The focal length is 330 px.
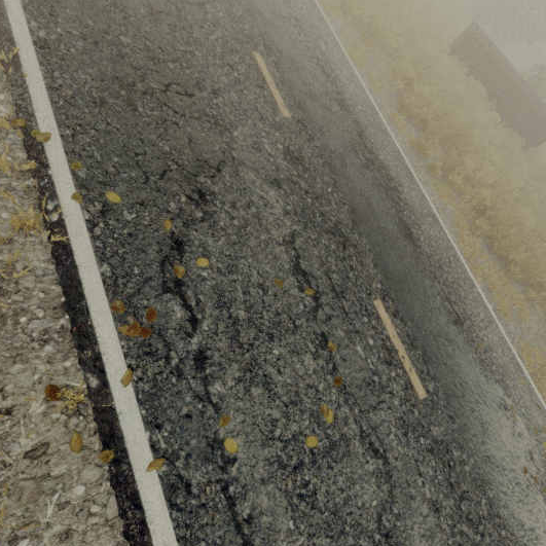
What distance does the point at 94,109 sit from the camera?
3.93 m

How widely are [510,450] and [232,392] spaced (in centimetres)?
481

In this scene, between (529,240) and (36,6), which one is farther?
(529,240)

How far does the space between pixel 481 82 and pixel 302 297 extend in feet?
53.7

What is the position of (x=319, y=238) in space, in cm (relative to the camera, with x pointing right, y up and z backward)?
(68, 50, -490)

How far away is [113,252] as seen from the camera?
3.28 m

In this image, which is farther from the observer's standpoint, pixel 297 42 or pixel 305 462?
pixel 297 42

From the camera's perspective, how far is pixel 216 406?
308cm

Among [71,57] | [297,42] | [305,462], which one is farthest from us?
[297,42]

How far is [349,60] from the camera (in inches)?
351

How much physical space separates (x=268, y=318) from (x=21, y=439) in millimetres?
2472

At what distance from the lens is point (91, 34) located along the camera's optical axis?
14.5 feet

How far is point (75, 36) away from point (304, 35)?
5.40m

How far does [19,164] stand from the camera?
332 centimetres

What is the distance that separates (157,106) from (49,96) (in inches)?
47.8

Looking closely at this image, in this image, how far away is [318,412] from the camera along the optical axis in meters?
3.59

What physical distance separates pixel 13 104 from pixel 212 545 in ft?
15.6

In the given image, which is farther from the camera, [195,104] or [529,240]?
[529,240]

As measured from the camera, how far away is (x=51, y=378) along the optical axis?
2.66 m

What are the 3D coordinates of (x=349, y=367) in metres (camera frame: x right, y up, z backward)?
(0.95, -1.20, -4.09)

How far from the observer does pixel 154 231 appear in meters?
3.60

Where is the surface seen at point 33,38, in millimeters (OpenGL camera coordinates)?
(-2797, 2717, -3969)

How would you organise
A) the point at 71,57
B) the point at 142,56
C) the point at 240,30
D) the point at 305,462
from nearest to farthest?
1. the point at 305,462
2. the point at 71,57
3. the point at 142,56
4. the point at 240,30
